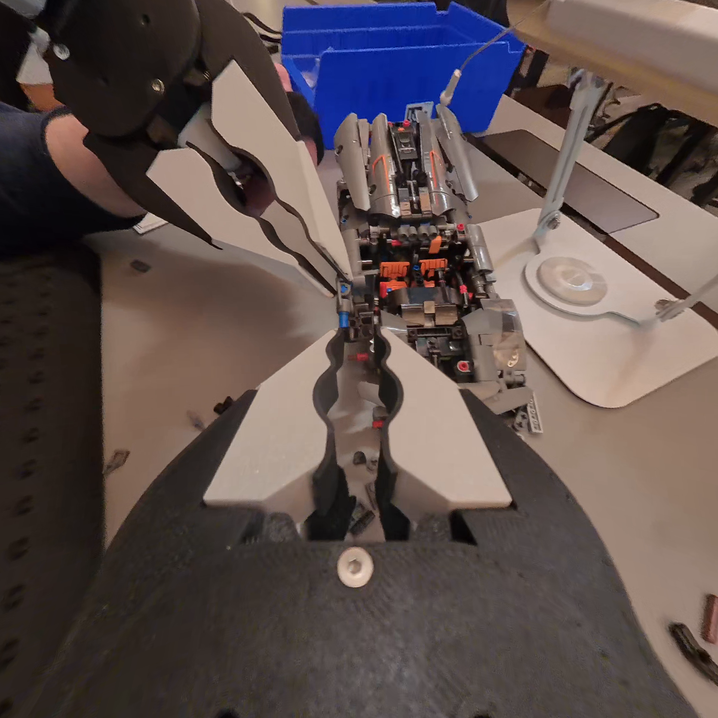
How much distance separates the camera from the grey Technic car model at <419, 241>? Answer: 0.242 m
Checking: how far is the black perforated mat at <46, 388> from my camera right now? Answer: 0.201 m
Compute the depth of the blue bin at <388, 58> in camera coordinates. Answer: 0.355 m
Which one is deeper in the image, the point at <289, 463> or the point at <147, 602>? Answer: the point at <289, 463>
